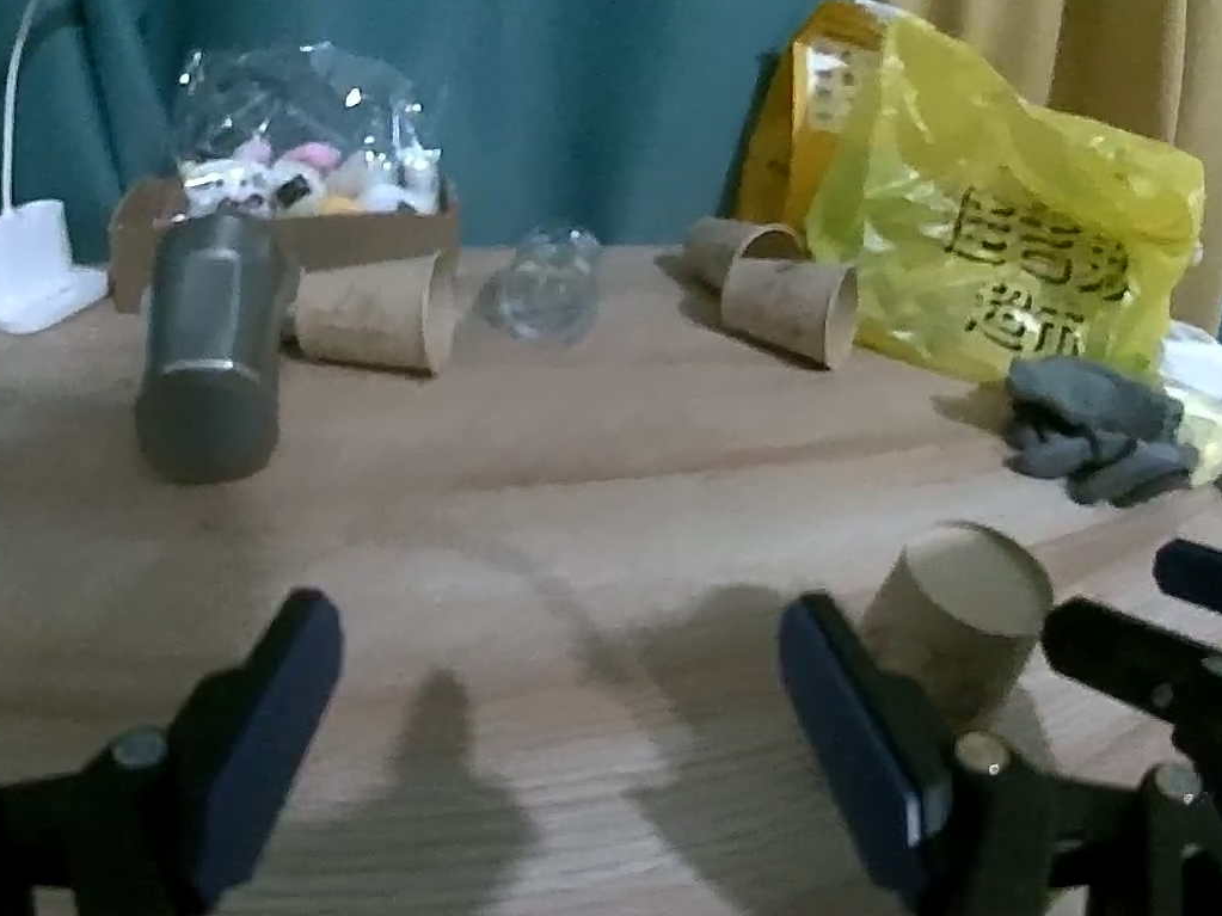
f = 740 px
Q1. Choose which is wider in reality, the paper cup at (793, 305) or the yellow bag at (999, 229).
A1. The yellow bag

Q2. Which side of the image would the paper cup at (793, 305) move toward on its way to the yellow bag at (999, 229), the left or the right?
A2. Right

